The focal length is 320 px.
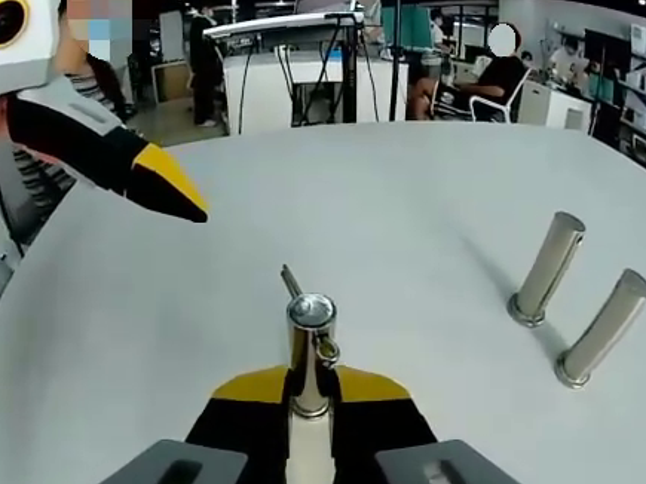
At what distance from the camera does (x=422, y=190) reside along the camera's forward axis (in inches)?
11.07

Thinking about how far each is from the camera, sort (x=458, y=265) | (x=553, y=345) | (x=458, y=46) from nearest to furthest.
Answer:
1. (x=553, y=345)
2. (x=458, y=265)
3. (x=458, y=46)

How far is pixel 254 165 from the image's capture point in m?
0.33

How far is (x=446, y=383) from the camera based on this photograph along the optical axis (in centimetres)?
12.7

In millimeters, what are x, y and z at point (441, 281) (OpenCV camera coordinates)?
(73, 24, 184)

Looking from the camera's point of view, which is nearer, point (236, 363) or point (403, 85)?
point (236, 363)

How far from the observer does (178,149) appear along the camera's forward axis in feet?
1.24

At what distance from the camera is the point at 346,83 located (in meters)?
0.68

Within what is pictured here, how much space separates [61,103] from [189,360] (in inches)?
6.01

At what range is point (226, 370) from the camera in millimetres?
132

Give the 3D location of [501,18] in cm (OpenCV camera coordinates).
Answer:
(342.5, -402.5, 401.8)

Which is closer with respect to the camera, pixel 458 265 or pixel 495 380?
pixel 495 380

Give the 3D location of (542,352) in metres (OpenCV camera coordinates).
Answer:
(0.122, 0.061, 0.134)

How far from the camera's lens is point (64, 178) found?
1.394ft

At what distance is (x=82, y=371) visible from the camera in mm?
117

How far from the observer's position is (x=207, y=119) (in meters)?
3.39

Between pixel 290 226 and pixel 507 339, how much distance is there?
0.537ft

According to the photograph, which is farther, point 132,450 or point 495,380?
point 495,380

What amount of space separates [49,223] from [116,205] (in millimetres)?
84

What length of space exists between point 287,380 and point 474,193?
0.26 m

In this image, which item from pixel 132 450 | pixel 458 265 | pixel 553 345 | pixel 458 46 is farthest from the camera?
pixel 458 46

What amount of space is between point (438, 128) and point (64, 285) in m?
0.53

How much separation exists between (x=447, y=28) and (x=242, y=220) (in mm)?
5362
